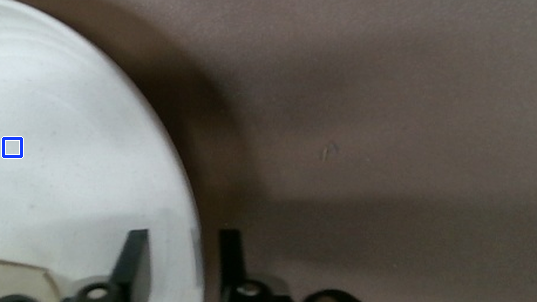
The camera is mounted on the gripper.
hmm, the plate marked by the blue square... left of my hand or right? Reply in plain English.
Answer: The answer is left.
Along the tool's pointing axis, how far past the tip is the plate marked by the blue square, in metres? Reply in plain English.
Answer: Close to 0.053 meters.
